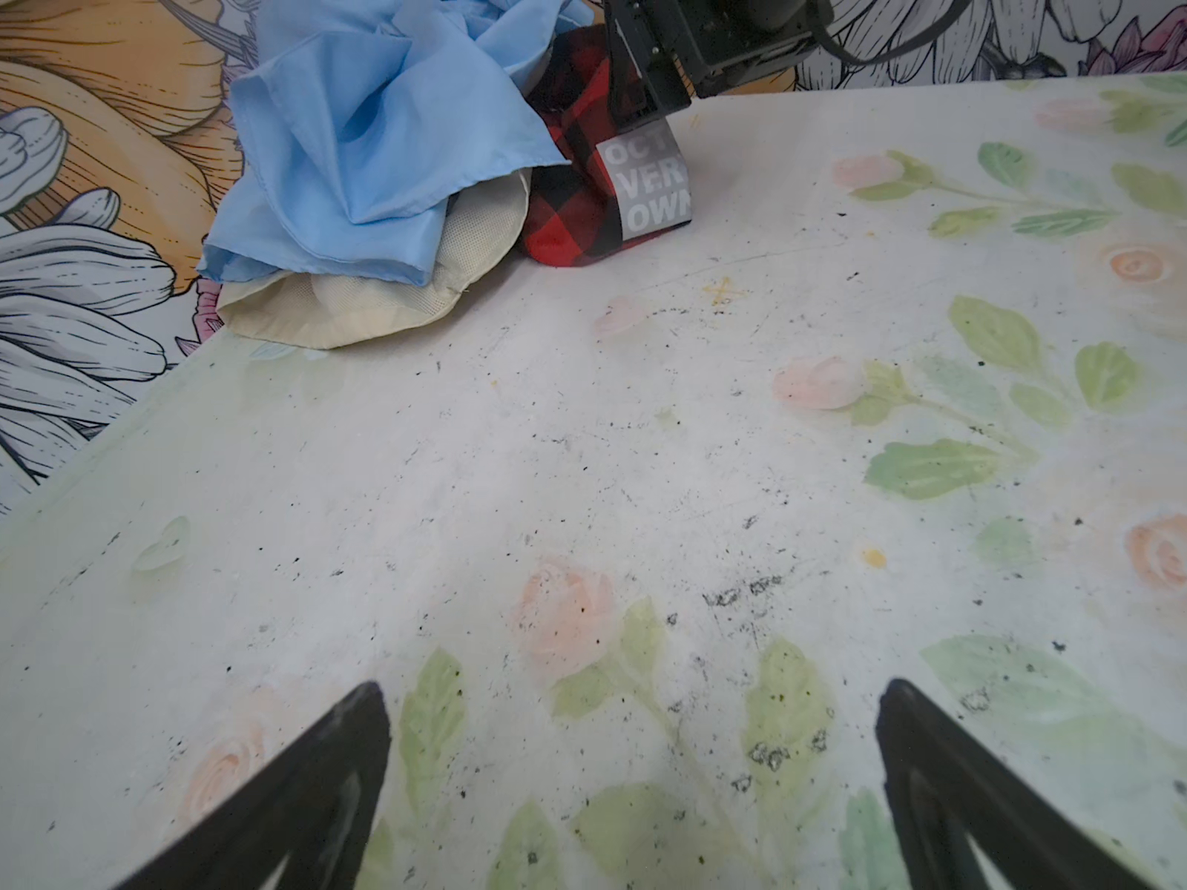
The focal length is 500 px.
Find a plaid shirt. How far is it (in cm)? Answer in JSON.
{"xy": [571, 224], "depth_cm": 35.3}
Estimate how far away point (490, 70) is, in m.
0.304
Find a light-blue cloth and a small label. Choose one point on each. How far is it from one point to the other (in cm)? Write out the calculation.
Light-blue cloth: at (383, 113), depth ≈ 34.4 cm
Small label: at (640, 156), depth ≈ 32.8 cm
Gap across the image ≈ 18.1 cm
Depth gap = 34.4 - 32.8 = 1.6 cm
Total distance = √(gap across the image² + depth gap²) = √(18.1² + 1.6²) = 18.2 cm
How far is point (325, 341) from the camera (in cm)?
36.3
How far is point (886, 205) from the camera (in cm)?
32.0
